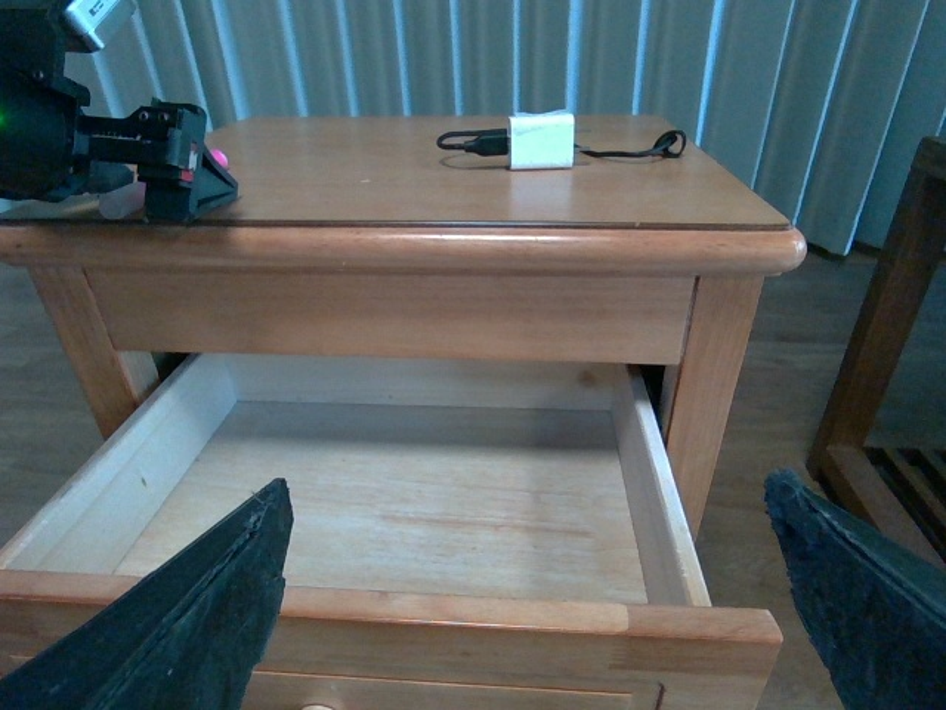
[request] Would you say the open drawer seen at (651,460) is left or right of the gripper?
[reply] Right
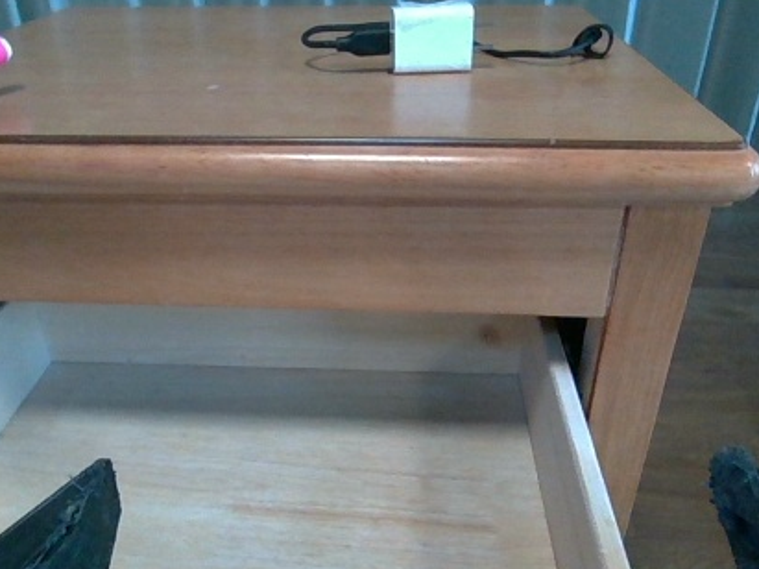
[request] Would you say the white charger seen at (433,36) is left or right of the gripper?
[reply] Right
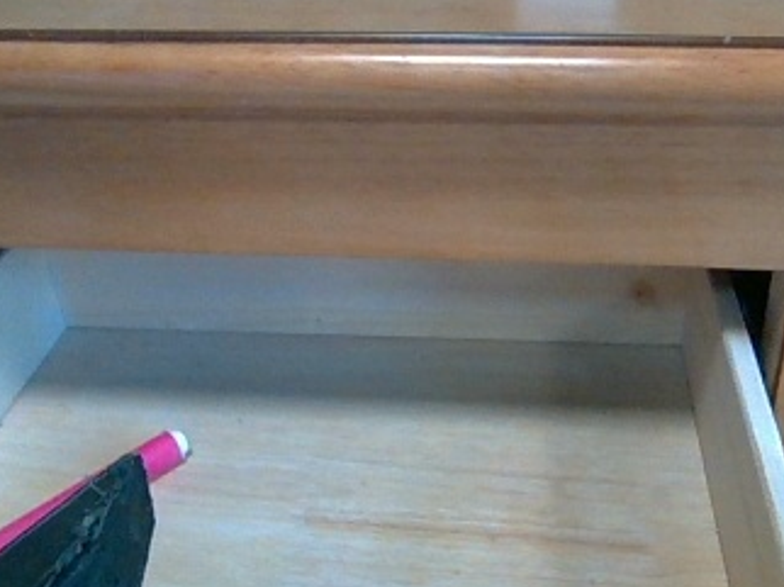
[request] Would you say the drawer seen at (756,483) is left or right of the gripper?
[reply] Right
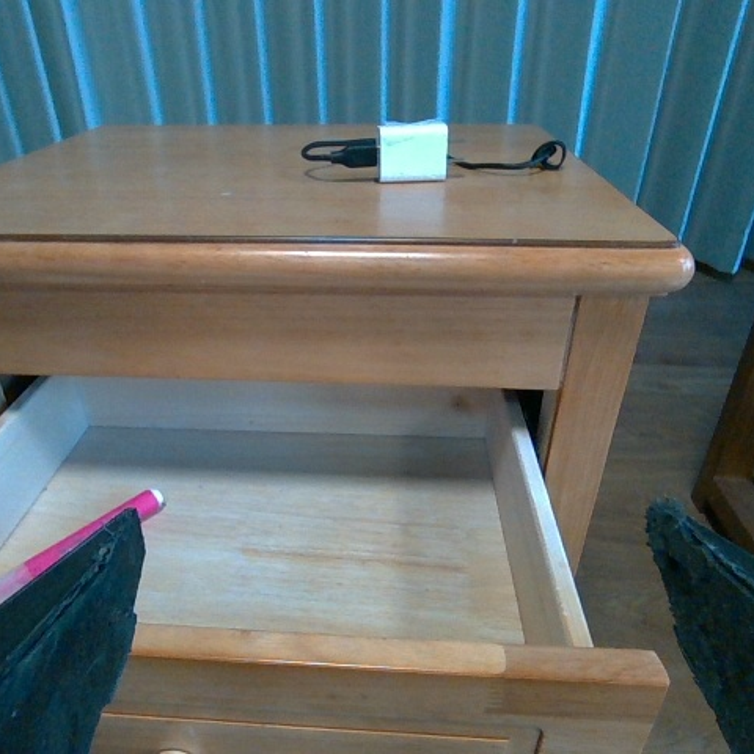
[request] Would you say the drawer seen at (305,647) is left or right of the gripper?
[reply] Left
